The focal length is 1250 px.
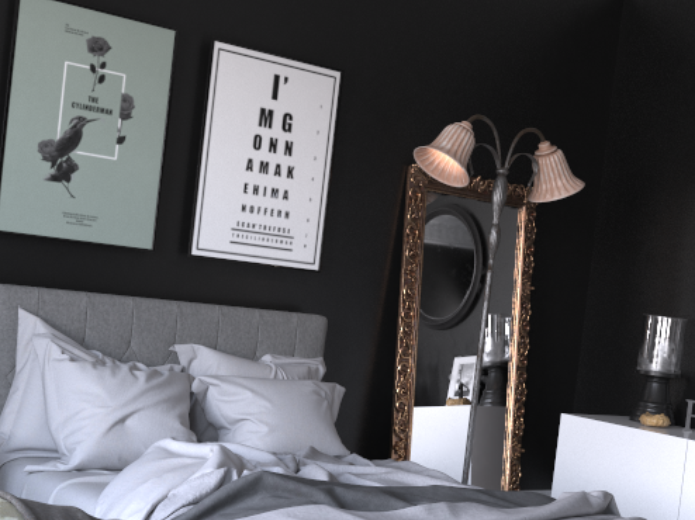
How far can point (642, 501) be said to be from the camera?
21.4 ft

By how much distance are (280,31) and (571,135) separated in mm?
2169

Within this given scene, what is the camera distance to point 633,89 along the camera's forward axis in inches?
307

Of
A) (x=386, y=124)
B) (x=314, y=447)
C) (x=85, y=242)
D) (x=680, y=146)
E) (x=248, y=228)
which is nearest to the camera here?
(x=314, y=447)

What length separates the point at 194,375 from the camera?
602 centimetres

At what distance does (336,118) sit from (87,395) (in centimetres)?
216

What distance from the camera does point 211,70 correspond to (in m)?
6.23

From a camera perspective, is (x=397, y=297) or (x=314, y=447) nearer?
(x=314, y=447)

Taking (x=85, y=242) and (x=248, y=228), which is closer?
(x=85, y=242)

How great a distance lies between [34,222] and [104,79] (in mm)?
746

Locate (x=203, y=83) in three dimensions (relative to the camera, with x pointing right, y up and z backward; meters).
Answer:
(-0.70, 0.86, -6.26)

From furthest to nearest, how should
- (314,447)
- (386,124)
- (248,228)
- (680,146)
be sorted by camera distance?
(680,146) → (386,124) → (248,228) → (314,447)

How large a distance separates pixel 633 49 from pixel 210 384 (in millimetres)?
3696

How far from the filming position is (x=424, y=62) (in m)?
7.05

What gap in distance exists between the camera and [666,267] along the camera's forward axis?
7413 mm

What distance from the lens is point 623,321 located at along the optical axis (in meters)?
7.63

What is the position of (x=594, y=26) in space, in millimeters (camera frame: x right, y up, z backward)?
(1540, 1456, -7812)

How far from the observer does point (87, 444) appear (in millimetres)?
5138

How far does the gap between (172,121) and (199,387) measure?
4.38ft

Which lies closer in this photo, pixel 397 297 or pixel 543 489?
pixel 397 297

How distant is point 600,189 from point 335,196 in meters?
2.05

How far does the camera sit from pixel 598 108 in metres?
7.87

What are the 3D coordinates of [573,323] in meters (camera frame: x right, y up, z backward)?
(1.43, -0.41, -7.85)
